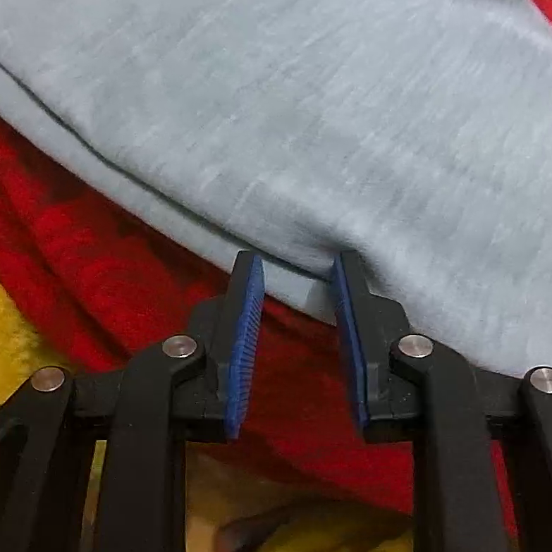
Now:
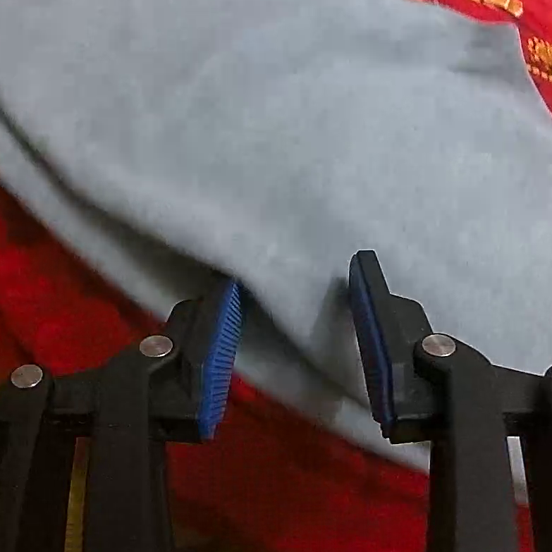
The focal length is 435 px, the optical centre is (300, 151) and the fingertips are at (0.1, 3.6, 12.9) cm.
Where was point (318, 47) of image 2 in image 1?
out of view
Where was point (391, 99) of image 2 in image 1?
[381, 25]
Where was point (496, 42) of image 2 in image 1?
out of view
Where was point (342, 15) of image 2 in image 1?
out of view
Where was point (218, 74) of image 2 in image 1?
[218, 26]
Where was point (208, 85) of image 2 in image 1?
[209, 37]
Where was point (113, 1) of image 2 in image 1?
out of view
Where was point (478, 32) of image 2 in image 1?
out of view
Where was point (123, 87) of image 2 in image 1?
[131, 55]
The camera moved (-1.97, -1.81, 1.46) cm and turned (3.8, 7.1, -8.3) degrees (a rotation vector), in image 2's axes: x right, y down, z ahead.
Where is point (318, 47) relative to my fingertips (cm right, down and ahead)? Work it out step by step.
In image 1: out of view, so can't triangulate
Depth: about 18.3 cm
Right of the camera = (x - centre x) * depth / focal length = (318 - 300) * 18.3 / 435 = 0.8 cm
Down from the camera = (y - centre y) * depth / focal length = (47 - 151) * 18.3 / 435 = -4.4 cm
From the fingertips = (right, down, depth) - fingertips = (0.8, -4.4, 18.3) - (0.1, 3.6, 12.9) = (0.7, -8.0, 5.4) cm
Would closing now pinch that exact spot? no
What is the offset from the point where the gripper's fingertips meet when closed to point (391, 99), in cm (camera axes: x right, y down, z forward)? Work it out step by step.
In image 1: (381, 25)
Lens distortion: small
Without the rotation = (381, 25) rotated by (-3.8, -7.1, 8.3) degrees = (340, 66)
Disparity in x = 340 - 391 = -51 px
Pixels from centre = 340 - 300 = 40 px
Depth = (focal length * move right - pixels from centre * move ahead) / disparity = (435 * (-1.97) - 40 * 1.46) / (-51) = (-856.95 - 58.4) / (-51) = -915.35 / (-51) = 17.9 cm
Right of the camera = (x - centre x) * depth / focal length = (391 - 300) * 17.9 / 435 = 3.7 cm
Down from the camera = (y - centre y) * depth / focal length = (99 - 151) * 17.9 / 435 = -2.1 cm
From the fingertips = (right, down, depth) - fingertips = (3.7, -2.1, 17.9) - (0.1, 3.6, 12.9) = (3.6, -5.7, 5.0) cm
Would closing now pinch that exact spot? no
